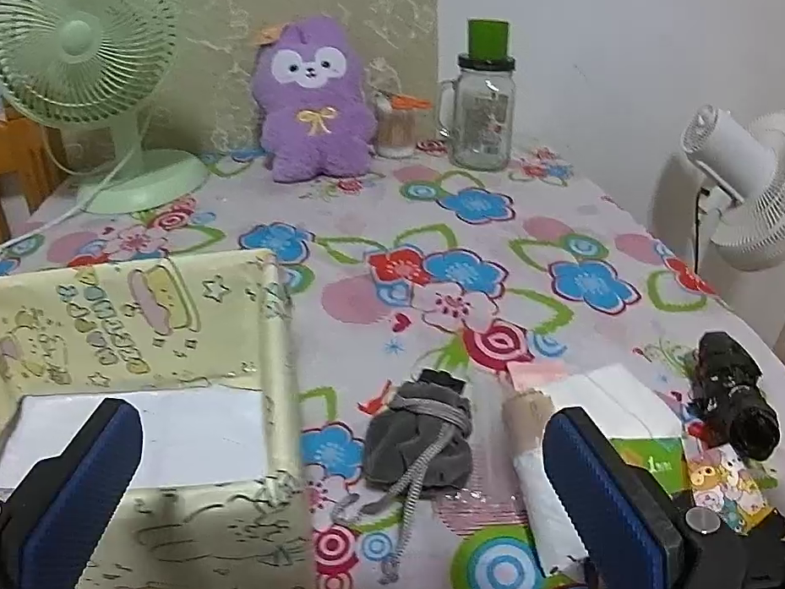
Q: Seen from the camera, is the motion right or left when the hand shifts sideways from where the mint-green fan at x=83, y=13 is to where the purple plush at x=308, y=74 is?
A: right
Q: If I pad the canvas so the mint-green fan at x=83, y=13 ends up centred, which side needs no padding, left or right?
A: right
